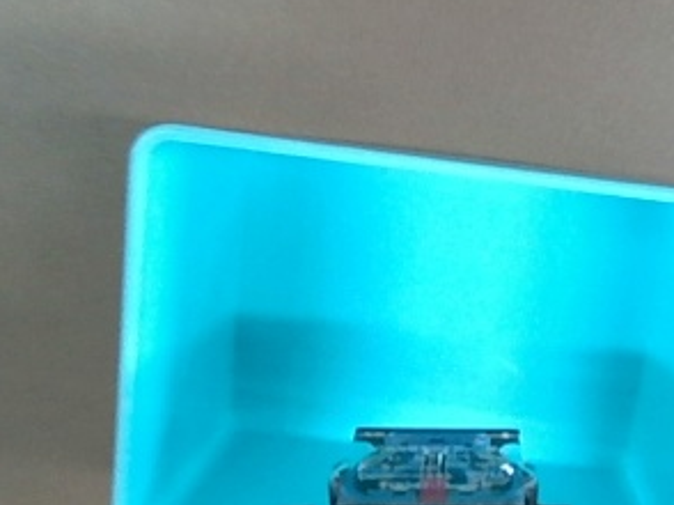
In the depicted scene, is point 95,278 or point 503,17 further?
point 95,278

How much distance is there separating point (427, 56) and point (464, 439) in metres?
0.125

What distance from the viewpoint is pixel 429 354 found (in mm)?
277

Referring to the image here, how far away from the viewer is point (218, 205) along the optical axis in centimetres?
25.3

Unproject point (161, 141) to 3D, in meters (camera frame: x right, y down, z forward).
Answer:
(-0.037, -0.024, 0.200)

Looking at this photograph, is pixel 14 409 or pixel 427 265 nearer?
pixel 427 265

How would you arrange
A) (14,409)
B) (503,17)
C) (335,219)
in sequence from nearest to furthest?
1. (503,17)
2. (335,219)
3. (14,409)

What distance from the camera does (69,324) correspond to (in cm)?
29.1

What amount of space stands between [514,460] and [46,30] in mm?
188

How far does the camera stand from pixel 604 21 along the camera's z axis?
249 millimetres

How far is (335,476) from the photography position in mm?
166

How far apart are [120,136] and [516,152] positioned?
118 millimetres

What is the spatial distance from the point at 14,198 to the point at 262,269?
7.7cm

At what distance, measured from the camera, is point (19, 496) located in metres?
0.306

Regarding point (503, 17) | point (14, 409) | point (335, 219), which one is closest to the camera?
point (503, 17)

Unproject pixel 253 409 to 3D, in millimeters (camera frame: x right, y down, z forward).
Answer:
(-25, 49, 286)

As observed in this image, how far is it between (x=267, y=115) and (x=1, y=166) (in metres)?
0.082

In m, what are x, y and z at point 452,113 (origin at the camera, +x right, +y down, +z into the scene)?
(0.035, -0.041, 0.261)

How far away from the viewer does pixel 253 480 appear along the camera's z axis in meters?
0.259

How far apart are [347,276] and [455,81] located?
68mm

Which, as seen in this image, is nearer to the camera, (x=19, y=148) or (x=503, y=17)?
(x=503, y=17)

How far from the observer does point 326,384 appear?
28.4 centimetres

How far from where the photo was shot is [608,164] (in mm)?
257
